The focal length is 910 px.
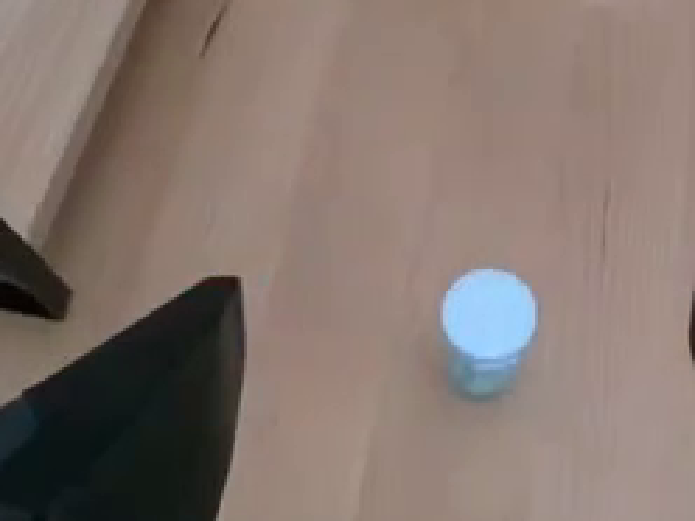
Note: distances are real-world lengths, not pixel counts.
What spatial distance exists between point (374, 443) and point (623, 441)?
82 mm

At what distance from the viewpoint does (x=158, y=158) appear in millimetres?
350

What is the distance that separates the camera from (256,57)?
362 millimetres

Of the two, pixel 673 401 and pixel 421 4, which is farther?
pixel 421 4

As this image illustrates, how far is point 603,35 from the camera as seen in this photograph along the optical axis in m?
0.352

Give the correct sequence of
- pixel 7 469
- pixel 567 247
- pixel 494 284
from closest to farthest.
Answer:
pixel 7 469
pixel 494 284
pixel 567 247

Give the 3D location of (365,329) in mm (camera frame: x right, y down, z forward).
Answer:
(7, 23, 319)

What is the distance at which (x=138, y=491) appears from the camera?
0.074 m

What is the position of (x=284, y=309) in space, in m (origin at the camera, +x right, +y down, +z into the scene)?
(-0.022, 0.016, 0.325)

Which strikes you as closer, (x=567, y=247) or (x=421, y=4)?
(x=567, y=247)

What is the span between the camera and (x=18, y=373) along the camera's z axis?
0.325 m

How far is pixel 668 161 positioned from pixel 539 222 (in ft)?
0.184

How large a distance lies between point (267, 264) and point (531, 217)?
9.8cm

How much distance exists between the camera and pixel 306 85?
0.356 m

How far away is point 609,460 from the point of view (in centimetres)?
29.7

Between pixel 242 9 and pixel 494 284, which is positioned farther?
pixel 242 9

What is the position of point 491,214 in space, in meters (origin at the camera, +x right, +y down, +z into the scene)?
(0.054, -0.018, 0.330)

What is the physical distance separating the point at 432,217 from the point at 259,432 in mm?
97

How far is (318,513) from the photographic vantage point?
300 mm

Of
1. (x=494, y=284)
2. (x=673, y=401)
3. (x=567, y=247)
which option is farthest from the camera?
(x=567, y=247)

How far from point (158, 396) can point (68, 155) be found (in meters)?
0.247

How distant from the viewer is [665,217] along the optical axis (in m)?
0.323

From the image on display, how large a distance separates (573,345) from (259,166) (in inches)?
5.26
